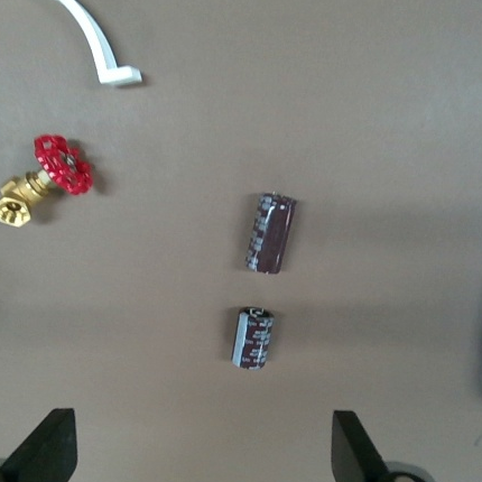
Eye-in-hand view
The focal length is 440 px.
Lining up the fingers on the red-handled brass valve located at <66, 172> means moving them 11.1 centimetres to the left and 12.0 centimetres up.
To bring the tool in line with the maroon cylindrical electrolytic capacitor located at <276, 209>, nudge it right.
Looking through the camera, the red-handled brass valve located at <66, 172> is about 31.8 centimetres away.
The forward offset of the maroon cylindrical electrolytic capacitor located at <276, 209> from the gripper's fingertips along the approach axis is 18.0 centimetres.
